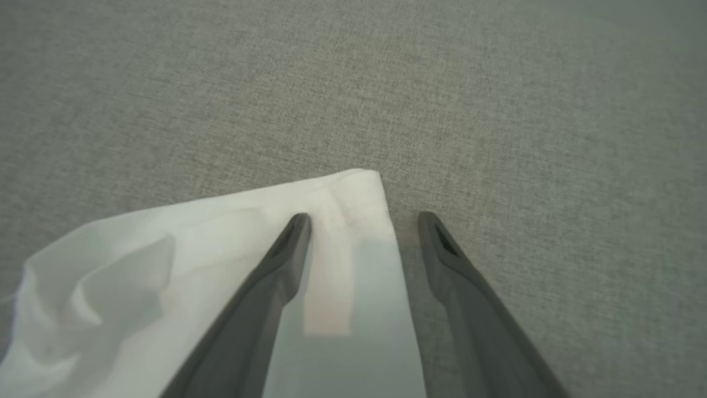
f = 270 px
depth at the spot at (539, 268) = 9.9 cm
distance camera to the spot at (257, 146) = 11.3 cm
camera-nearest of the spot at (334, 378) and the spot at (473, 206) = the spot at (334, 378)
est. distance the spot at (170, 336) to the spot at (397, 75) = 13.7 cm
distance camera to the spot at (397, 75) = 12.5 cm
